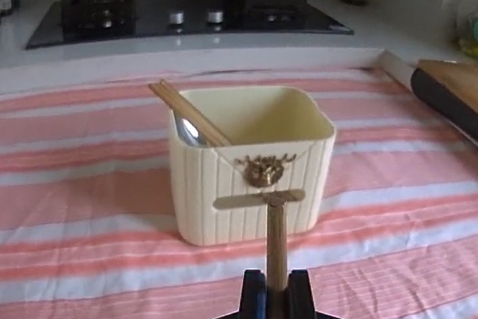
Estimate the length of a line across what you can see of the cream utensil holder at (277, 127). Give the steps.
Actual size: about 16.1 cm
Edge pixels: (170, 169), (330, 159)
Size in pixels = sqrt((330 - 170)^2 + (169 - 159)^2) = 160 px
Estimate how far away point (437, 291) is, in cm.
41.9
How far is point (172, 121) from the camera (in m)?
0.410
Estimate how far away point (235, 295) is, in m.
0.393
